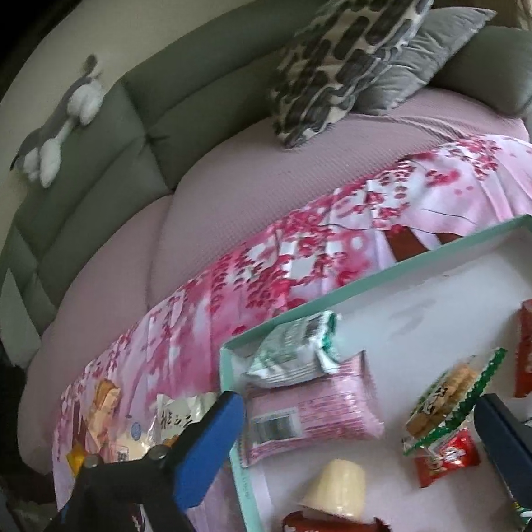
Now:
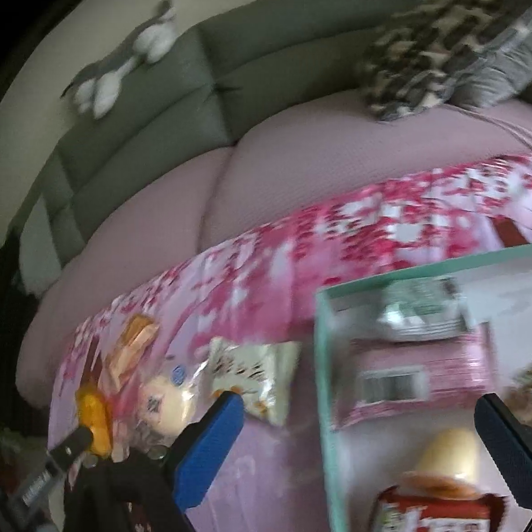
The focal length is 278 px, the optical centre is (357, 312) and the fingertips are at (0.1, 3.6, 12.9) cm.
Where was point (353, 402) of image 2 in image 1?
[251, 443]
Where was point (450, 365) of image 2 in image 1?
[319, 404]
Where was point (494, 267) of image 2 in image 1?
[381, 288]
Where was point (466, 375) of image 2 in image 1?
[337, 410]
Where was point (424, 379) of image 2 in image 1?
[297, 419]
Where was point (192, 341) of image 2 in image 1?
[146, 398]
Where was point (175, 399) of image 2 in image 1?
[137, 451]
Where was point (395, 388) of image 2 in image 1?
[277, 429]
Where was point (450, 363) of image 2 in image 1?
[319, 401]
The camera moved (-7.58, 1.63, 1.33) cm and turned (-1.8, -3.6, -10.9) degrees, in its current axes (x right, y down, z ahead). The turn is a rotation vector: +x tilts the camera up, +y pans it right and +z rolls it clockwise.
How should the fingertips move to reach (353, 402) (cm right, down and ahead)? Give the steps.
Match in image 1: (251, 443)
Lens distortion: too large to triangulate
Estimated depth ≈ 15.9 cm
Right of the camera ≈ -0.2 cm
Down from the camera ≈ 5.3 cm
From the fingertips = (right, down, depth) − fingertips = (-0.2, 5.3, 15.9) − (0.1, 3.6, 12.9) = (-0.3, 1.7, 3.0) cm
Between the fingers? no
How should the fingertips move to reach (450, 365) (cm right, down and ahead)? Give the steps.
Match in image 1: (319, 404)
Lens distortion: small
Corrected for the turn = (319, 404) rotated by (1.8, 3.6, 10.9) degrees = (321, 387)
Parallax in x = 321 − 450 = -129 px
Pixels from centre = 321 − 357 = -36 px
Depth = (focal length × move right − pixels from centre × move ahead) / parallax = (278 × (-7.58) − (-36) × 1.33) / (-129) = (-2107.24 − (-47.88)) / (-129) = -2059.36 / (-129) = 16.0 cm
Right of the camera ≈ 5.7 cm
Down from the camera ≈ 3.2 cm
From the fingertips = (right, down, depth) − fingertips = (5.7, 3.2, 16.0) − (0.1, 3.6, 12.9) = (5.6, -0.4, 3.1) cm
Between the fingers? no
